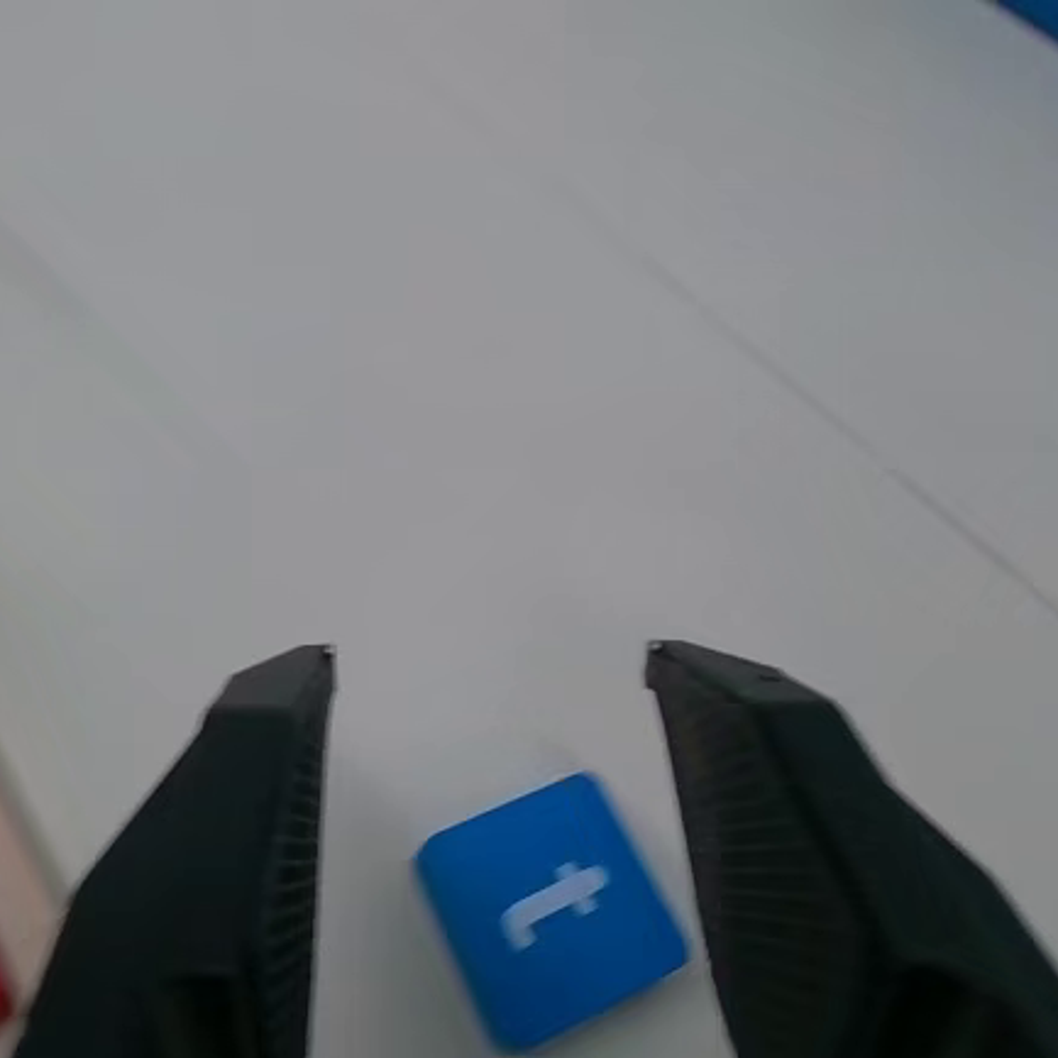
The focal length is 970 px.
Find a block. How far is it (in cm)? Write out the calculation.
Pixel: (550, 915)
Opposite edges: (497, 808), (599, 1012)
Apparent size = √((599 − 497)² + (1012 − 808)²) = 228 px
Physical size ≈ 2.8 cm
Distance from the camera = focal length × physical size / apparent size = 970 × 2.8 / 228 = 11.9 cm
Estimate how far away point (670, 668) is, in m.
0.100
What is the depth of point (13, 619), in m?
0.148
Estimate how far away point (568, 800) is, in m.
0.131
